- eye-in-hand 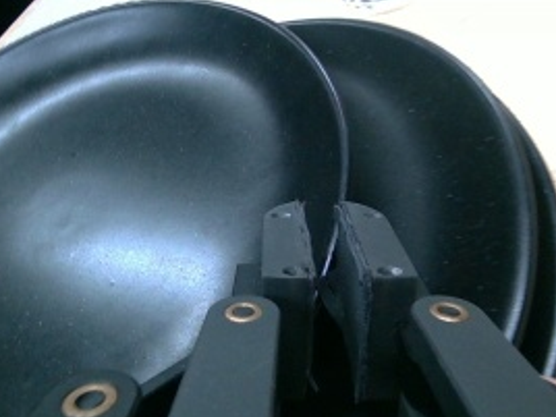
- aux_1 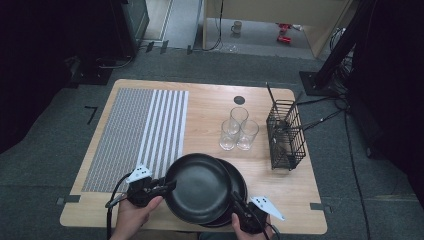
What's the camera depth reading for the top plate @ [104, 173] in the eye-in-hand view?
7.6 in
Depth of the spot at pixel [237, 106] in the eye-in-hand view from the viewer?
7.1 in
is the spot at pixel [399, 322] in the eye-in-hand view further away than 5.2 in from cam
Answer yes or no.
No
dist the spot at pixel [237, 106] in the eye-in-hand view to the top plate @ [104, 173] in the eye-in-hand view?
2.5 in
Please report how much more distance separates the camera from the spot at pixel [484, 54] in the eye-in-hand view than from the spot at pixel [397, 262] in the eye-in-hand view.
4.3 in
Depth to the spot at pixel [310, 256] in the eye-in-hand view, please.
3.3 in
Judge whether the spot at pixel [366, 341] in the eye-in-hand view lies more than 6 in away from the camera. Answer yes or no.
No
